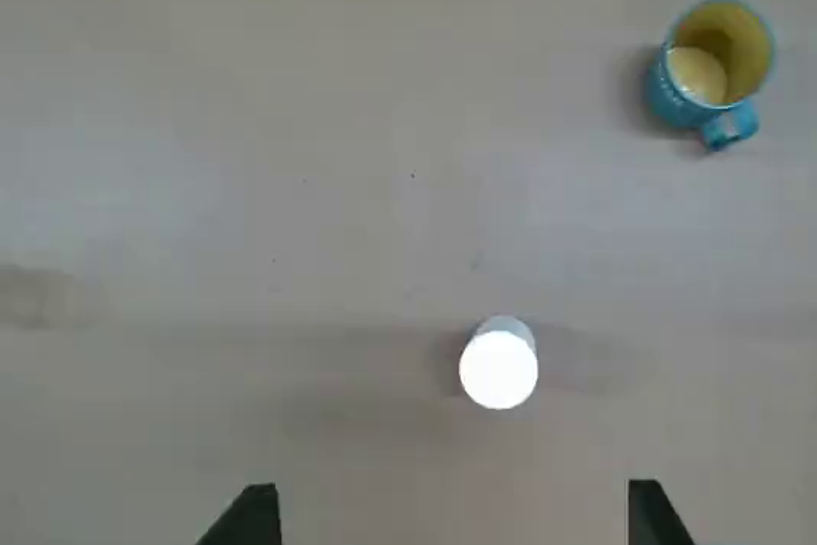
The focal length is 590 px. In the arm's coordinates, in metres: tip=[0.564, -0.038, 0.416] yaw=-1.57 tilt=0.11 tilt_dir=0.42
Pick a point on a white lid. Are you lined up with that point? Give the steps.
White lid: at (511, 381)
Going straight down, the gripper lands at: (498, 345)
Error right in the picture ≈ 0.009 m
Error up in the picture ≈ -0.027 m
Picture right, in the arm's axes = (cos(yaw), sin(yaw)) = (cos(-1.57), sin(-1.57)) = (0.001, -1.000)
Picture up, in the arm's axes = (-sin(yaw), cos(yaw)) = (1.000, 0.001)
Move = error right × picture right + error up × picture up = 0.009 × (0.001, -1.000) + (-0.027) × (1.000, 0.001) = (-0.027, -0.009) m
Target = tip + move = (0.564, -0.038) + (-0.027, -0.009) = (0.537, -0.047) m
Length of the move = √((-0.027)² + (-0.009)²) = 0.028 m
Lined up (within 0.02 m)? 0.028 ≥ 0.02, so no
